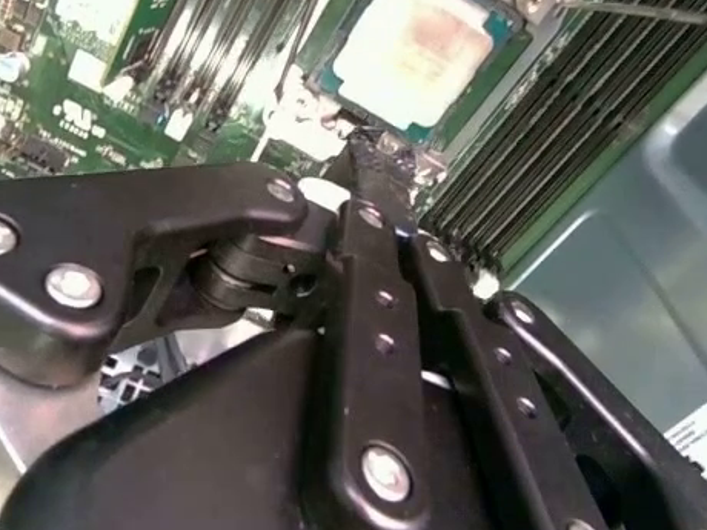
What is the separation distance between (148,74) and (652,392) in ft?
0.62

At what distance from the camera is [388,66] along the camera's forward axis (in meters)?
0.20

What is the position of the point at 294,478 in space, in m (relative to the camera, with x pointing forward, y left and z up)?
(0.066, 0.006, -0.022)

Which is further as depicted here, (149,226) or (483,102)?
(483,102)

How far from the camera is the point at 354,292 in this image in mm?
92

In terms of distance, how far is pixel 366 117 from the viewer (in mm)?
220

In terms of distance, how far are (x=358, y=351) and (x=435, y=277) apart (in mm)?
43

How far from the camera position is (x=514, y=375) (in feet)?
0.31

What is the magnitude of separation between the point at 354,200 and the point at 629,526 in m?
0.07

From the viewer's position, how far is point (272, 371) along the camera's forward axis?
3.08 inches

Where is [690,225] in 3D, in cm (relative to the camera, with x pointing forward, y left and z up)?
(19.4, -10.4, 1.3)

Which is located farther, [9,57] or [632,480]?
[9,57]

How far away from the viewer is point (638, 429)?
10.5 centimetres

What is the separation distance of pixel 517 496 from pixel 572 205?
0.19m

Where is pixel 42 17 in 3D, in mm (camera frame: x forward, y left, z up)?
(201, 109, 87)

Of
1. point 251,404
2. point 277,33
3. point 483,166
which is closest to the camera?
point 251,404

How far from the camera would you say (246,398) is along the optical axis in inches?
2.82

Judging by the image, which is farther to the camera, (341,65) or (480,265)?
(480,265)

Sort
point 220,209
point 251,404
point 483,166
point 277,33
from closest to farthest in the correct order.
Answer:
point 251,404 < point 220,209 < point 277,33 < point 483,166

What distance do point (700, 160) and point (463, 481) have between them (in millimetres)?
173

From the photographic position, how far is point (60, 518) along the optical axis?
0.163 ft

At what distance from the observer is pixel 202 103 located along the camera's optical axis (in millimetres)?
211
